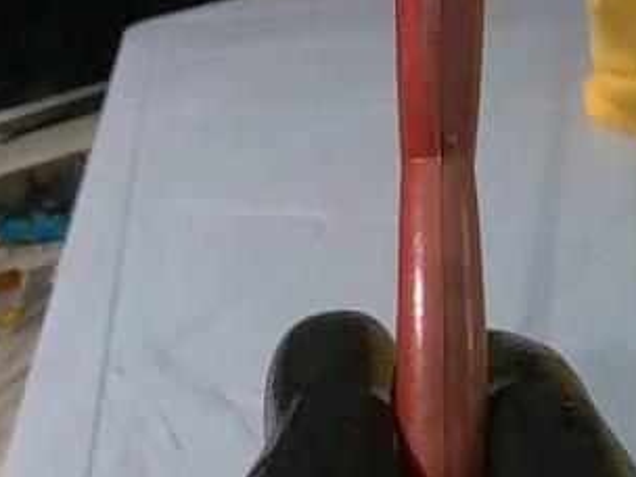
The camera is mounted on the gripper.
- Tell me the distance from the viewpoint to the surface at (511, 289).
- 0.283 metres.
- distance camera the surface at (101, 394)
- 0.297 metres.
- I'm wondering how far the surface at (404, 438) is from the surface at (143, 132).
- 0.496 metres.
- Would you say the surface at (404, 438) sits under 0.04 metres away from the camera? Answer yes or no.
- No.
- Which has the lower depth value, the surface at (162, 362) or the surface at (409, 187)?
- The surface at (409, 187).
